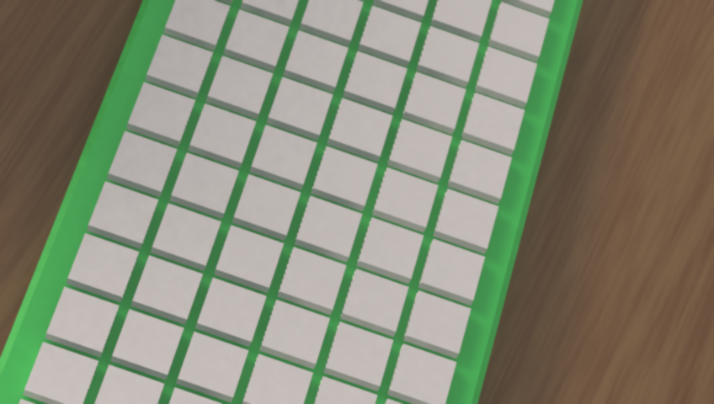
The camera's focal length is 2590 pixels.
Question: Estimate depth: pixel (430,178).
Answer: 76.9 cm.

Question: What is the distance between the camera and pixel (473,241)?
Answer: 75.7 cm.

Question: how far away is pixel (253,348) from the camera in this shot
Answer: 72.3 cm.

Question: How long would a straight line from pixel (410,14) to pixel (381,74) be?
Answer: 2.8 cm.

